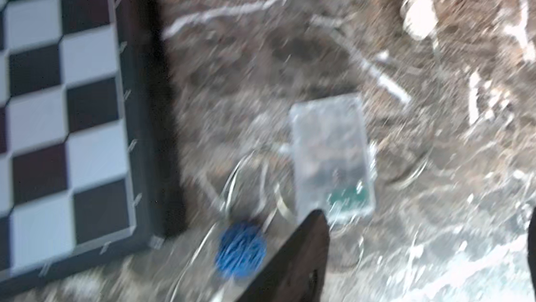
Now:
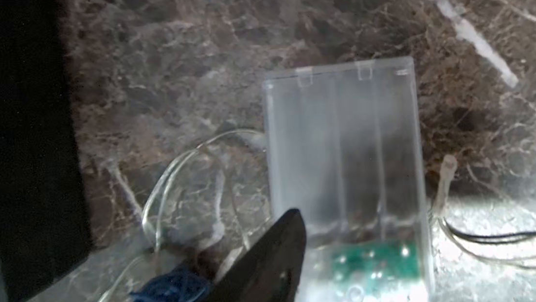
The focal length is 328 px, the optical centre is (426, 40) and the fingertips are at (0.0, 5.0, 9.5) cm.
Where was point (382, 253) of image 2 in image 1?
[348, 191]
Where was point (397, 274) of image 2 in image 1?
[358, 196]
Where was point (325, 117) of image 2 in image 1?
[319, 129]
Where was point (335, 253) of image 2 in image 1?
[327, 193]
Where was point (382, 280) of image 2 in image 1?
[351, 200]
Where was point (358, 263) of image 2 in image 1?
[337, 197]
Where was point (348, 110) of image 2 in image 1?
[330, 124]
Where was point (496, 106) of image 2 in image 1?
[401, 113]
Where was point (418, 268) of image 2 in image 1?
[368, 193]
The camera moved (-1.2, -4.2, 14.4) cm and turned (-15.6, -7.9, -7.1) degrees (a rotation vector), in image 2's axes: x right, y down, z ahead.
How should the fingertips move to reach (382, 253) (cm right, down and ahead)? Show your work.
Match in image 1: (348, 191)
Lens distortion: small
Corrected for the turn = (348, 191) rotated by (15.6, 7.9, 7.1) degrees = (388, 84)
Disparity in y = 84 - 253 = -169 px
Pixels from centre = 84 - 40 = 44 px
Depth = (focal length * move down - pixels from centre * move ahead) / disparity = (328 * (-4.2) - 44 * 14.4) / (-169) = (-1377.6 - 633.6) / (-169) = -2011.2 / (-169) = 11.9 cm
Right of the camera: about -1.6 cm
Down from the camera: about 7.3 cm
Offset = (right, down, depth) - fingertips = (-1.6, 7.3, 11.9) - (0.0, 5.0, 9.5) = (-1.6, 2.3, 2.4) cm
Between the fingers? no
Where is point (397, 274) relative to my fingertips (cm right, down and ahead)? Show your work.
Match in image 1: (358, 196)
Lens distortion: small
Corrected for the turn = (358, 196) rotated by (15.6, 7.9, 7.1) degrees = (396, 89)
Disparity in y = 89 - 274 = -185 px
Pixels from centre = 89 - 40 = 49 px
Depth = (focal length * move down - pixels from centre * move ahead) / disparity = (328 * (-4.2) - 49 * 14.4) / (-185) = (-1377.6 - 705.6) / (-185) = -2083.2 / (-185) = 11.3 cm
Right of the camera: about -1.0 cm
Down from the camera: about 7.6 cm
Offset = (right, down, depth) - fingertips = (-1.0, 7.6, 11.3) - (0.0, 5.0, 9.5) = (-1.0, 2.6, 1.8) cm
Between the fingers? no
